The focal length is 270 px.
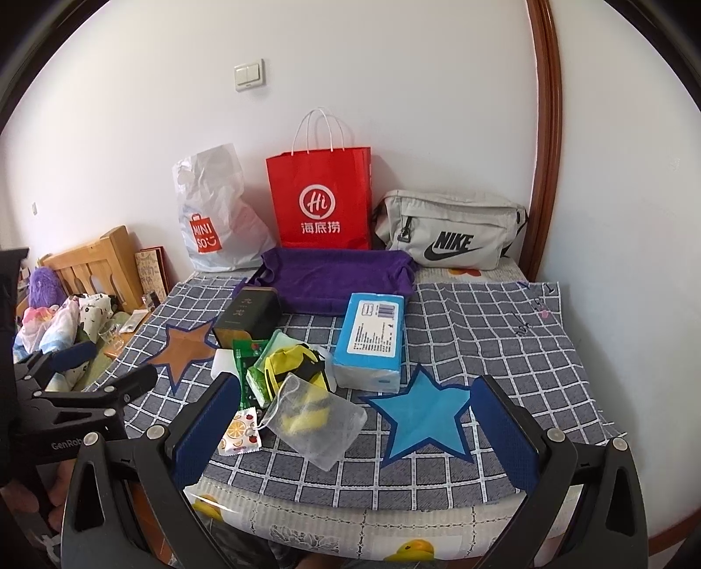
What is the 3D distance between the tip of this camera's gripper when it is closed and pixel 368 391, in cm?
25.7

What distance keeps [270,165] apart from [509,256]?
73.3 centimetres

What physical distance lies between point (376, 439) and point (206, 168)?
0.605 meters

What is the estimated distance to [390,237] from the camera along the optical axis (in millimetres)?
644

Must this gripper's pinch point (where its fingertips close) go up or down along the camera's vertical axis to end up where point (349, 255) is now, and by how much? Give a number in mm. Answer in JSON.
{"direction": "up", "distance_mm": 139}

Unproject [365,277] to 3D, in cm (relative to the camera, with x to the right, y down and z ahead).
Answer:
(2.1, -4.7, 60.3)

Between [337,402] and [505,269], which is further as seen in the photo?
[505,269]

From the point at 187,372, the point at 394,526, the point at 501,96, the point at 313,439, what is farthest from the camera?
the point at 501,96

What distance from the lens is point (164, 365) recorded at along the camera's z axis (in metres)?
0.398

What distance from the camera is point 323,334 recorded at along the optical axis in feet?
1.524

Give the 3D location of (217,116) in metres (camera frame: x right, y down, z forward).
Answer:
(-0.398, -0.522, 0.567)

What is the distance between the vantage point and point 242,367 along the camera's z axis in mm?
356

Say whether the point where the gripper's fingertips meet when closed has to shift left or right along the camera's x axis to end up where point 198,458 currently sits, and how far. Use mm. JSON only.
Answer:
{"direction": "left", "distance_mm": 53}

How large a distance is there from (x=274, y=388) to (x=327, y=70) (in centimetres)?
71.5

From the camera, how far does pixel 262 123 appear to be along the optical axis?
0.587 meters

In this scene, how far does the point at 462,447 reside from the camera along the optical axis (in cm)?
28.0

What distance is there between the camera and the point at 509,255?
0.746 metres

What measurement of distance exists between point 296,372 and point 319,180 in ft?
1.425

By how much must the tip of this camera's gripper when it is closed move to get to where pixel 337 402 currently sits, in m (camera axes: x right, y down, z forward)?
(-0.023, 0.087, 0.172)

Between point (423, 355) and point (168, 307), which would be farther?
point (168, 307)

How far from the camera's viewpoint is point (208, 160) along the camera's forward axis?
46.6 cm

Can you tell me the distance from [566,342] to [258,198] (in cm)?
84.7

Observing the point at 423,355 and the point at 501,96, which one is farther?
the point at 501,96

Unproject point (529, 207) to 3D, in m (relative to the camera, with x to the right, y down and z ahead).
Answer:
(0.517, -0.271, 0.656)

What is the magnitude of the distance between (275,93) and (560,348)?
87.7 cm

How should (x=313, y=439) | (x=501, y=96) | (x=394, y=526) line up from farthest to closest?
(x=501, y=96) → (x=313, y=439) → (x=394, y=526)

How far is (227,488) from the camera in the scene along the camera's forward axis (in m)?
0.241
